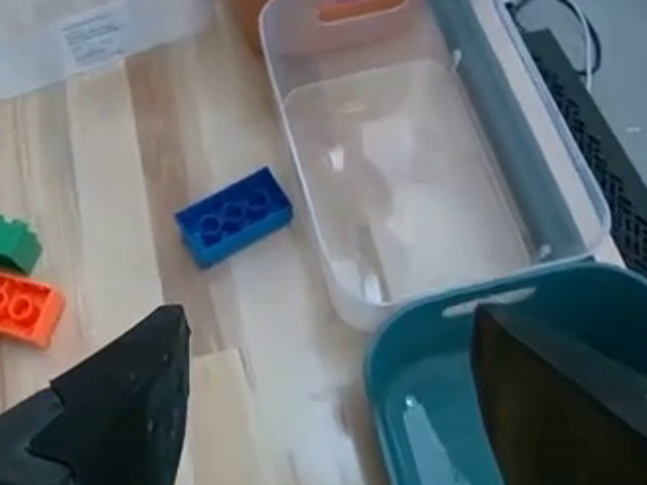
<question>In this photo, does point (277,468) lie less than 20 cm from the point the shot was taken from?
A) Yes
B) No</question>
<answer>B</answer>
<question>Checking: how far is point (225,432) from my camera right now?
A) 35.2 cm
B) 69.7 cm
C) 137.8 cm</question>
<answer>A</answer>
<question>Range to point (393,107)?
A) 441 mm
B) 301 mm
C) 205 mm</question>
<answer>A</answer>
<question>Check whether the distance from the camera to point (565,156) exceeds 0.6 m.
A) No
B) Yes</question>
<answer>A</answer>
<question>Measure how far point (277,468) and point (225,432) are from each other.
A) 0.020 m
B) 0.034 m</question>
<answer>B</answer>
